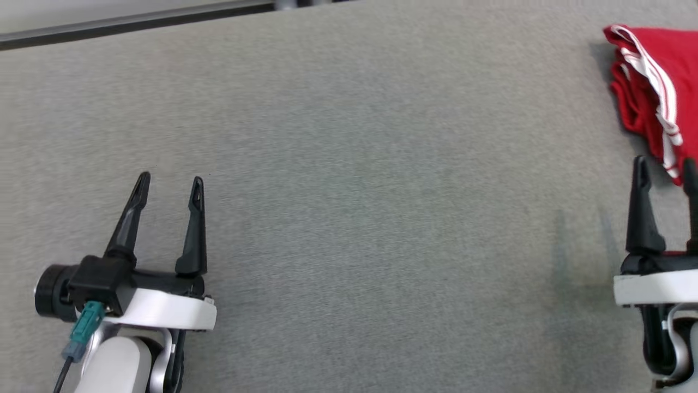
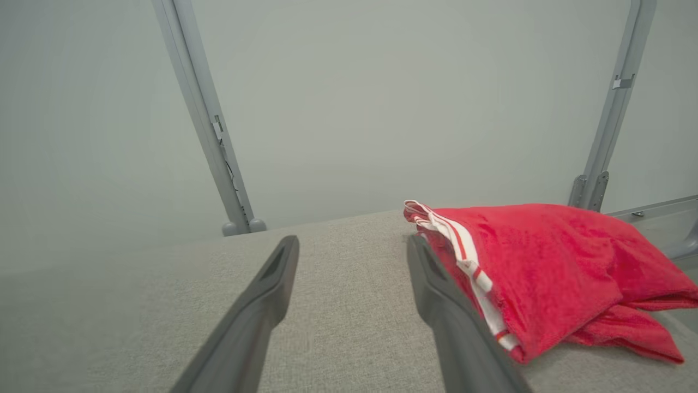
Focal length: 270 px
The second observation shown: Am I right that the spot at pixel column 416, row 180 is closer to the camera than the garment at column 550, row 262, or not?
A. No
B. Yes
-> A
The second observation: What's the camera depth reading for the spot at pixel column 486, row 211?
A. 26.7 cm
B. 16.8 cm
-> A
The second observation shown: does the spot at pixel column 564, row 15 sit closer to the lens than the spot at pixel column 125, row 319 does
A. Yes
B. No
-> B
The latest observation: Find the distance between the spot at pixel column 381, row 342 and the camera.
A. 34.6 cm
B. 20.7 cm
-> B
